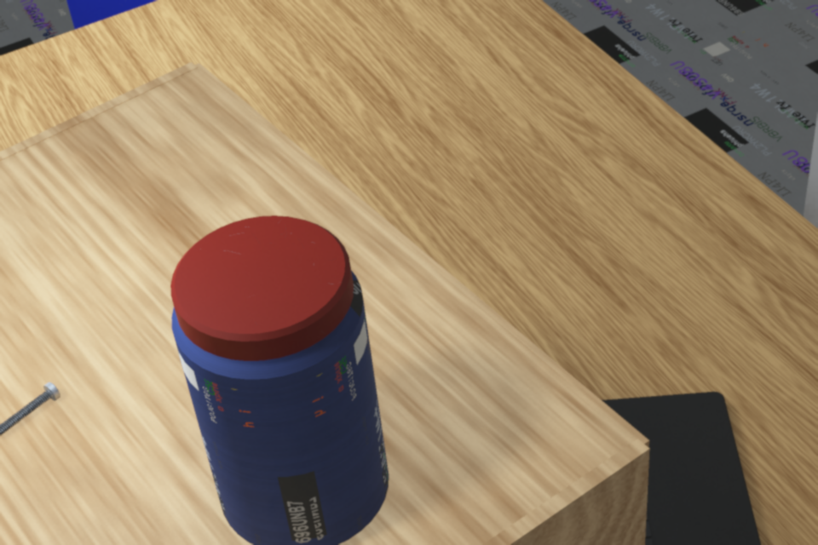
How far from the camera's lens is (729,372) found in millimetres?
1493

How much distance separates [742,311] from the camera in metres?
1.55

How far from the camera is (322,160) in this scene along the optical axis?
5.906ft

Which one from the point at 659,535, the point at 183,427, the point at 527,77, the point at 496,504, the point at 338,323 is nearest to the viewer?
the point at 338,323

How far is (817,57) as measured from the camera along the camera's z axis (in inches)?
131.42

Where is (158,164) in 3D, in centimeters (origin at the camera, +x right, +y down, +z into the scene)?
(-14.8, -6.4, 85.9)

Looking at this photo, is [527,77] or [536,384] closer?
[536,384]

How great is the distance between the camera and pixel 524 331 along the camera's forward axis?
1559mm

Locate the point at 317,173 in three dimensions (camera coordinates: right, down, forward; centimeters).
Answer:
(-5.3, -5.7, 84.1)

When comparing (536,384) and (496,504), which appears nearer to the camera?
(496,504)

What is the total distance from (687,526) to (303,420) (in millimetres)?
838

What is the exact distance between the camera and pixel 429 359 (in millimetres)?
726

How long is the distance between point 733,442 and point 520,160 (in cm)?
50.1

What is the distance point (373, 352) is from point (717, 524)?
0.71 metres

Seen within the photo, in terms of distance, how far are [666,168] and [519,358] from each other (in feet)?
3.47

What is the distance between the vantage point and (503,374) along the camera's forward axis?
71.5 cm

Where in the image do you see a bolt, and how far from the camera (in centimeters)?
(31, 407), 71.7 centimeters

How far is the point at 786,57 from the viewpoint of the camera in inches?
131.80
